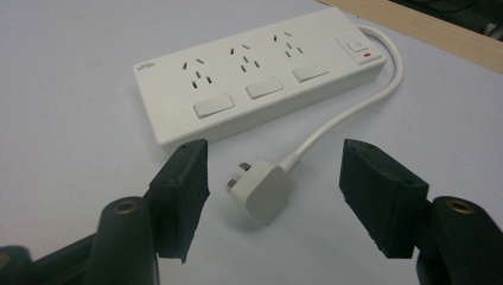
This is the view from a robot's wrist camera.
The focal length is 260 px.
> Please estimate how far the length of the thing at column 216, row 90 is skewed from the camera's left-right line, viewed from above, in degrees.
26
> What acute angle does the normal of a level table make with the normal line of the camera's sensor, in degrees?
29
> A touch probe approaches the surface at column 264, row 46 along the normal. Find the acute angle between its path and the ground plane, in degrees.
89
